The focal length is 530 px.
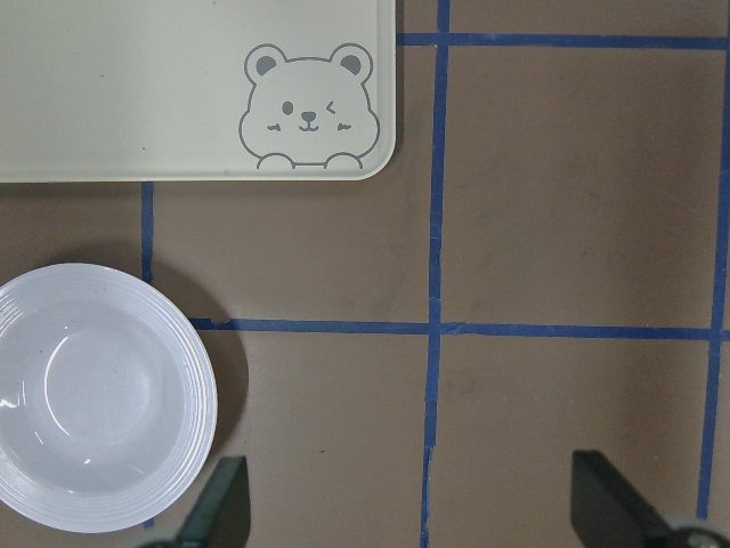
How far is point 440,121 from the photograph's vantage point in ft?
1.425

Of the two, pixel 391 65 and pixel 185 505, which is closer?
pixel 391 65

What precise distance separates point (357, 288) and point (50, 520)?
0.319 m

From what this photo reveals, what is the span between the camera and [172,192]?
1.459ft

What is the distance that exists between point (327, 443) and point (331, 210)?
0.201 meters

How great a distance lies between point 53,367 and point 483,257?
0.377m

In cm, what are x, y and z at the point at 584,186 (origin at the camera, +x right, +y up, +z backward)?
(17.8, 7.2, -43.6)

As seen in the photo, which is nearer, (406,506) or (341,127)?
(341,127)

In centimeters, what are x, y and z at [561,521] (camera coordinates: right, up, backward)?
(16.9, -21.5, -46.1)

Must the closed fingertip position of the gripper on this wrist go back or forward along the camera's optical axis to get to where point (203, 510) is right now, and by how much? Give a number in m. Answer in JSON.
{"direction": "back", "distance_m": 0.043}

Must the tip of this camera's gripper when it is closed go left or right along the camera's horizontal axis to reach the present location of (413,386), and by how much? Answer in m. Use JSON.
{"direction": "right", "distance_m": 0.028}

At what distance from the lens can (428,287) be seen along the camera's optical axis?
1.465 ft

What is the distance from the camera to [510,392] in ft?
1.484

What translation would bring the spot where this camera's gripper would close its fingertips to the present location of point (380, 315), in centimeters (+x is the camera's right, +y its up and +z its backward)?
(-0.1, 2.2, -28.9)

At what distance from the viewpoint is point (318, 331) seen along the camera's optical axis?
1.482 ft

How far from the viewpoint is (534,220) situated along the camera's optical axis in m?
0.439

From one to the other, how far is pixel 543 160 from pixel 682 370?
213mm

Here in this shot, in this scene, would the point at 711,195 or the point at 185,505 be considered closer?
the point at 711,195

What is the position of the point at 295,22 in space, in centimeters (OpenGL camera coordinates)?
(-5.8, 20.4, -42.9)

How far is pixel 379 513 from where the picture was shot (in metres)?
0.465

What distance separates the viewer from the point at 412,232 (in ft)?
1.453

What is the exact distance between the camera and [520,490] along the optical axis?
46.0cm

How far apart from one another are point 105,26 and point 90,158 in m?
0.107

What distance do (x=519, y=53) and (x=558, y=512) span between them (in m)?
0.389

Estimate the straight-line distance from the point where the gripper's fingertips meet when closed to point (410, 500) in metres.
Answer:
0.335
